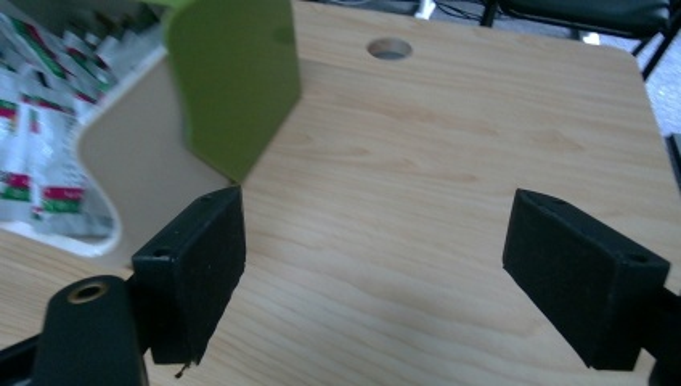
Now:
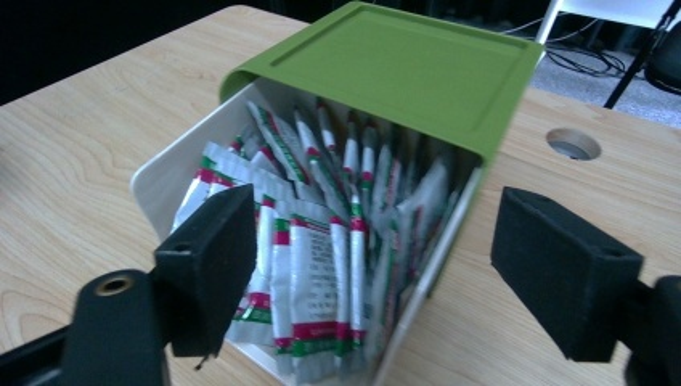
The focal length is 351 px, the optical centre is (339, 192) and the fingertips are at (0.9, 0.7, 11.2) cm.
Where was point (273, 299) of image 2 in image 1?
[32, 179]
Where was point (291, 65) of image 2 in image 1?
out of view
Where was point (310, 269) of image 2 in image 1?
[64, 145]
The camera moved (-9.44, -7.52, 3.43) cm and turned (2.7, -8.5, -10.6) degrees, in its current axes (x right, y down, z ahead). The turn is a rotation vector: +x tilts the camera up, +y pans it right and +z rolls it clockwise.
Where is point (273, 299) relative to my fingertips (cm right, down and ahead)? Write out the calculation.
In image 1: (32, 179)
Lens distortion: small
Corrected for the turn = (32, 179) rotated by (-2.7, 8.5, 10.6) degrees = (120, 150)
Parallax in x = 120 − 273 = -153 px
Pixels from centre = 120 − 339 = -219 px
Depth = (focal length × move right − pixels from centre × move ahead) / parallax = (351 × (-9.44) − (-219) × 3.43) / (-153) = (-3313.44 − (-751.17)) / (-153) = -2562.27 / (-153) = 16.7 cm
Right of the camera = (x − centre x) × depth / focal length = (273 − 339) × 16.7 / 351 = -3.1 cm
Down from the camera = (y − centre y) × depth / focal length = (299 − 192) × 16.7 / 351 = 5.1 cm
Offset = (right, down, depth) − fingertips = (-3.1, 5.1, 16.7) − (0.9, 0.7, 11.2) = (-4.0, 4.4, 5.5) cm
Would the fingertips close on that exact spot? no
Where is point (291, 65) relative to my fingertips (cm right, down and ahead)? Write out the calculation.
In image 1: out of view, so can't triangulate
Estimated depth ≈ 19.8 cm
Right of the camera = (x − centre x) × depth / focal length = (291 − 339) × 19.8 / 351 = -2.7 cm
Down from the camera = (y − centre y) × depth / focal length = (65 − 192) × 19.8 / 351 = -7.2 cm
Offset = (right, down, depth) − fingertips = (-2.7, -7.2, 19.8) − (0.9, 0.7, 11.2) = (-3.6, -7.9, 8.6) cm
Would the fingertips close on that exact spot? no
